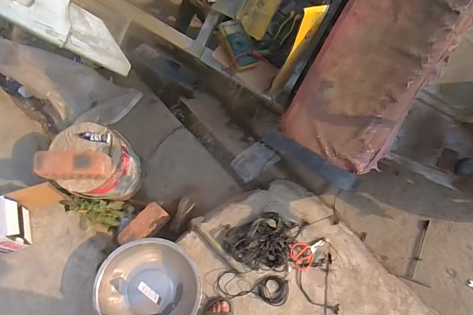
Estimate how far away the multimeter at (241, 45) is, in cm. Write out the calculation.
Edges: (227, 21), (249, 68)
Physical size ≈ 19.2 cm
Size in the image = √((249 − 227)² + (68 − 21)²) = 52 px
Focal length ≈ 320 px
Depth = focal length × physical size / size in the image = 320 × 19.2 / 52 = 118.2 cm
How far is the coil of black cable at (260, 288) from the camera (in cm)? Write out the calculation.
Edges: (215, 280), (289, 292)
Physical size ≈ 30.7 cm
Size in the image = √((289 − 215)² + (292 − 280)²) = 75 px
Depth = focal length × physical size / size in the image = 320 × 30.7 / 75 = 131.0 cm
